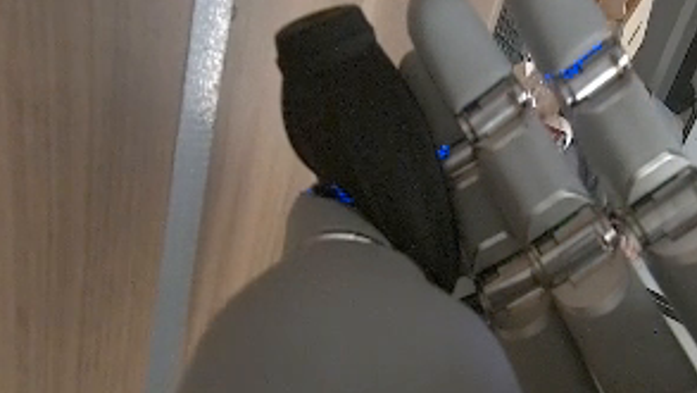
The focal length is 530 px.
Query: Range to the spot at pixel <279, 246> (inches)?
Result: The camera sees the spot at pixel <279, 246> at a depth of 13.2 in.
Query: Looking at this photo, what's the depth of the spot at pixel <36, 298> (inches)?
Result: The distance between the lens and the spot at pixel <36, 298> is 9.1 in.
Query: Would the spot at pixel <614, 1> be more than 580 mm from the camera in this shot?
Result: Yes
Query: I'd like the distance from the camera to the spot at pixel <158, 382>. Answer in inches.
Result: The depth of the spot at pixel <158, 382> is 11.7 in.
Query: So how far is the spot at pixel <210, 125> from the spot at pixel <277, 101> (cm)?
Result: Measured in 3D, the distance from the spot at pixel <210, 125> to the spot at pixel <277, 101> is 3.9 cm.
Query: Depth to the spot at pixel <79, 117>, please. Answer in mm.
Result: The spot at pixel <79, 117> is at a depth of 221 mm.
